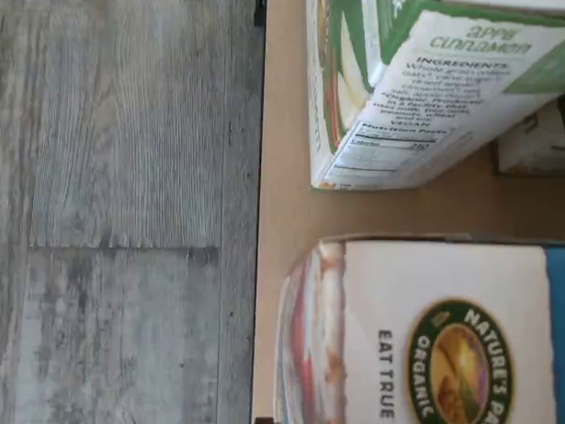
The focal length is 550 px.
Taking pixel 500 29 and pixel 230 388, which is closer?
pixel 500 29

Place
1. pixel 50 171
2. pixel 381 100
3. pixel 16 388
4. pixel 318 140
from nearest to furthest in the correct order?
pixel 381 100 < pixel 318 140 < pixel 16 388 < pixel 50 171

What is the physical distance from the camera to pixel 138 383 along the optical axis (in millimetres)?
376

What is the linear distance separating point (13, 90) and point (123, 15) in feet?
0.322

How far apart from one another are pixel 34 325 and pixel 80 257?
0.177ft

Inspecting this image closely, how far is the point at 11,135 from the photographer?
406 mm

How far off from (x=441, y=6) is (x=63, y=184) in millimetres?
335

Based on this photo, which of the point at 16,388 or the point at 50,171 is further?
the point at 50,171

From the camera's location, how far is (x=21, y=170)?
15.78 inches

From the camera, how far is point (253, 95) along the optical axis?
417mm

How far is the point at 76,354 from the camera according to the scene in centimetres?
37.8

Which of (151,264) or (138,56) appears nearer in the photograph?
(151,264)

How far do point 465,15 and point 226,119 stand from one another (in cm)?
29.8

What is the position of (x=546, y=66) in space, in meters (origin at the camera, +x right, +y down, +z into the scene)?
(0.072, -0.040, 0.153)

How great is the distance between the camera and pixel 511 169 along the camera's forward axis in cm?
31.8

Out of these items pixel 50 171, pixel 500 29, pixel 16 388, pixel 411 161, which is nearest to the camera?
pixel 500 29

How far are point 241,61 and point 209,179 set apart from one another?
0.095 meters

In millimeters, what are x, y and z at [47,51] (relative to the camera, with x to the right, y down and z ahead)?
(-174, -119, 418)

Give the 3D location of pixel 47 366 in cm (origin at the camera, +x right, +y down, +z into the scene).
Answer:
(-15.8, 10.4, 37.6)

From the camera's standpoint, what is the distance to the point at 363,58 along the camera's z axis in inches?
6.99

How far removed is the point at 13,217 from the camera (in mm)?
395

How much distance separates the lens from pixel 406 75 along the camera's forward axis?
0.524 feet

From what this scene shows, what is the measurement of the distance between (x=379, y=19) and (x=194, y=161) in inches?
10.53
